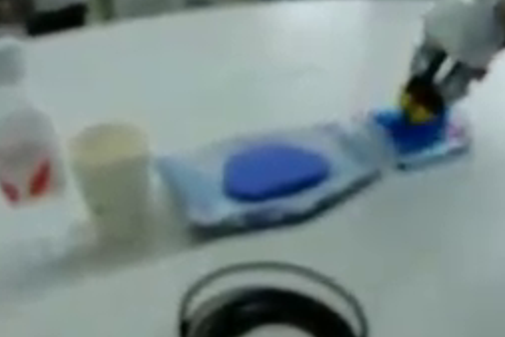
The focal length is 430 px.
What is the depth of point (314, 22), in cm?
103.1
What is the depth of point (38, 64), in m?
0.762
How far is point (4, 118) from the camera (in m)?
0.247
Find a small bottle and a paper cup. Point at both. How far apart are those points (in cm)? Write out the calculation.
Small bottle: at (20, 140), depth ≈ 25.7 cm
Paper cup: at (108, 154), depth ≈ 30.5 cm
Offset in the image plane ≈ 5.1 cm
Depth offset = 30.5 - 25.7 = 4.8 cm
Total distance = √(offset in the image plane² + depth offset²) = √(5.1² + 4.8²) = 7.0 cm
